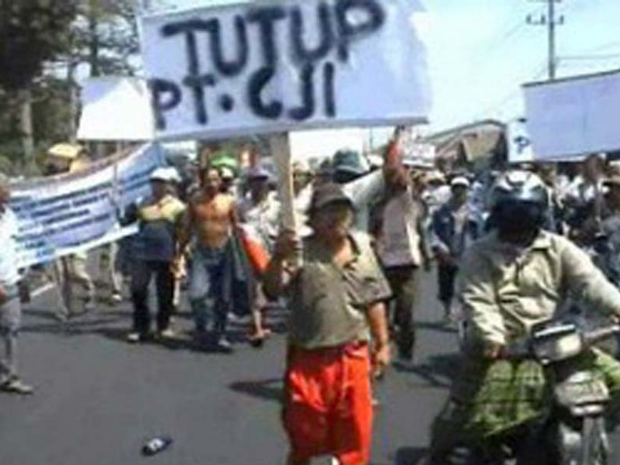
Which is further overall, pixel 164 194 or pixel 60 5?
pixel 60 5

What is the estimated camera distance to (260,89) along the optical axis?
6896 millimetres

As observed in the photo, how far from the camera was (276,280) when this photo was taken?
6.44 m

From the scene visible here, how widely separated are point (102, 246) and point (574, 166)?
333 inches

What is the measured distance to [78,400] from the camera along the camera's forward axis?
10.5 metres

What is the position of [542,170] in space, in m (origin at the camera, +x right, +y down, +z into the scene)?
(2.33, -0.62, 15.64)

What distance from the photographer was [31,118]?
5118cm

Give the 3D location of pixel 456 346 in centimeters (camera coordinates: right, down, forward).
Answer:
(123, 96, 1311)

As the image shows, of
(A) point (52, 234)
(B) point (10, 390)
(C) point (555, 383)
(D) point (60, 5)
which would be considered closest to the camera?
(C) point (555, 383)

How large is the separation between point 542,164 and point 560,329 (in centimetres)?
948

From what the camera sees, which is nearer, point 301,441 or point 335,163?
point 301,441

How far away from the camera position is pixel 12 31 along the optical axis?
4269cm

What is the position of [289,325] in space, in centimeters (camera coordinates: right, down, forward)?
(-9, 40, 671)

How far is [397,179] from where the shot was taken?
946 centimetres

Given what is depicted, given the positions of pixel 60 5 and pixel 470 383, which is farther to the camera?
pixel 60 5

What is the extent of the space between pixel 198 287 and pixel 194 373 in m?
1.42

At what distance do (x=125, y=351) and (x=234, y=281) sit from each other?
1.23m

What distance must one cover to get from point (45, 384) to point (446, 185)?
11.0m

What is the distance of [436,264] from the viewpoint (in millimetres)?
15515

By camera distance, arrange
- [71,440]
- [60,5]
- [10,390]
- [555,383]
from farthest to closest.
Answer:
[60,5] > [10,390] > [71,440] > [555,383]

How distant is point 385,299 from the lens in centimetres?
689

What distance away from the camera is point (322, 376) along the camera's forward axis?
21.5 feet

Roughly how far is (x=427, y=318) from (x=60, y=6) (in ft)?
95.3
